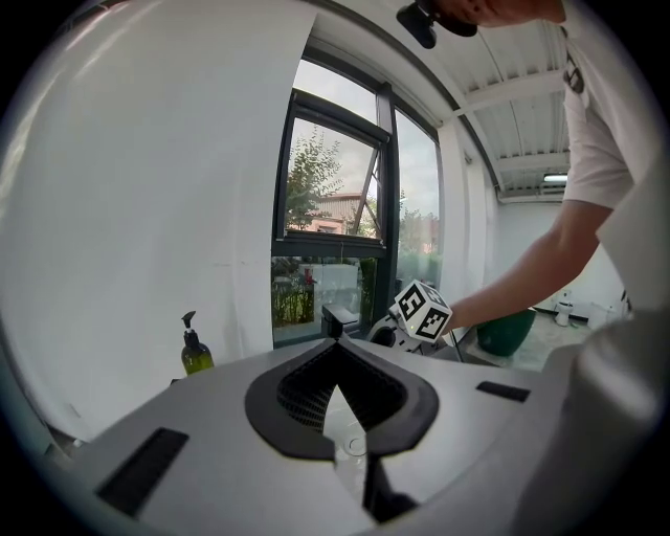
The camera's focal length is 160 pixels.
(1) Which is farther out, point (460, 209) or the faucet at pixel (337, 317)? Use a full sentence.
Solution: Between point (460, 209) and the faucet at pixel (337, 317), the one lying at greater depth is point (460, 209).
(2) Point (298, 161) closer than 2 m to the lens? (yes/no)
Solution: Yes.
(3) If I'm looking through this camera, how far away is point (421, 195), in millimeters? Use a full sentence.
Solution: The range from the camera to point (421, 195) is 1412 mm.
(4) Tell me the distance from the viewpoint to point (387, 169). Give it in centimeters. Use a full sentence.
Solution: Point (387, 169) has a depth from the camera of 97 cm.
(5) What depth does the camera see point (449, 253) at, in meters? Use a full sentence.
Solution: Along the camera's viewing axis, point (449, 253) is 1.33 m out.
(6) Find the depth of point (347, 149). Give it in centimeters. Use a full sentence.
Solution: The camera sees point (347, 149) at a depth of 88 cm.
